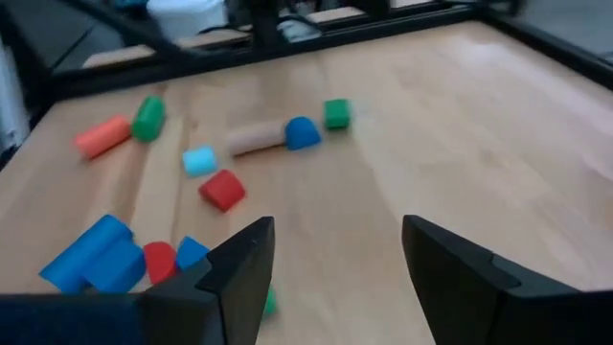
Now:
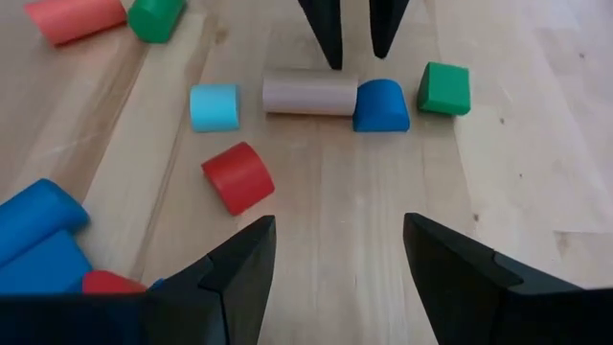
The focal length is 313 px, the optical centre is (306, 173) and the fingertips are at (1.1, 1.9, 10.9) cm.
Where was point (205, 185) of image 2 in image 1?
[204, 203]
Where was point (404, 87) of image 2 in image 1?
[312, 118]
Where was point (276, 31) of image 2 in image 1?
[229, 113]
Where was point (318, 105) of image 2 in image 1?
[263, 141]
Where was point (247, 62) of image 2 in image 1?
[215, 134]
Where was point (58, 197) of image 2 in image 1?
[117, 222]
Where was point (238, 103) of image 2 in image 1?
[214, 154]
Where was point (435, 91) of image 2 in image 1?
[330, 113]
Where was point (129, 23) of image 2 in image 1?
[133, 133]
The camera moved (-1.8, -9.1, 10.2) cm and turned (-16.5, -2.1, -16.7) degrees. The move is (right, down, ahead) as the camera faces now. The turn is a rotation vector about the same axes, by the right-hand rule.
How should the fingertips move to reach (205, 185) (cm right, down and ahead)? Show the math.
In image 1: (204, 203)
Lens distortion: small
With the camera's turn undone = (204, 203) rotated by (16.5, 2.1, 16.7) degrees = (223, 84)
Disparity in y = 84 − 185 = -101 px
Pixels from centre = 84 − 173 = -89 px
Depth = (focal length × move down − pixels from centre × move ahead) ÷ disparity = (313 × (-9.1) − (-89) × 10.2) ÷ (-101) = (-2848.3 − (-907.8)) ÷ (-101) = -1940.5 ÷ (-101) = 19.2 cm
Right of the camera = (x − centre x) × depth ÷ focal length = (205 − 306) × 19.2 ÷ 313 = -6.2 cm
Down from the camera = (y − centre y) × depth ÷ focal length = (185 − 173) × 19.2 ÷ 313 = 0.7 cm
From the fingertips = (right, down, depth) − fingertips = (-6.2, 0.7, 19.2) − (1.1, 1.9, 10.9) = (-7.3, -1.2, 8.3) cm
Between the fingers? no
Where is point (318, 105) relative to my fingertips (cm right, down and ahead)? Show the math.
In image 1: (263, 141)
Lens distortion: small
With the camera's turn undone = (263, 141) rotated by (16.5, 2.1, 16.7) degrees = (297, 35)
Disparity in y = 35 − 105 = -70 px
Pixels from centre = 35 − 173 = -138 px
Depth = (focal length × move down − pixels from centre × move ahead) ÷ disparity = (313 × (-9.1) − (-138) × 10.2) ÷ (-70) = (-2848.3 − (-1407.6)) ÷ (-70) = -1440.7 ÷ (-70) = 20.6 cm
Right of the camera = (x − centre x) × depth ÷ focal length = (318 − 306) × 20.6 ÷ 313 = 0.8 cm
Down from the camera = (y − centre y) × depth ÷ focal length = (105 − 173) × 20.6 ÷ 313 = -4.5 cm
From the fingertips = (right, down, depth) − fingertips = (0.8, -4.5, 20.6) − (1.1, 1.9, 10.9) = (-0.3, -6.4, 9.7) cm
Between the fingers? no
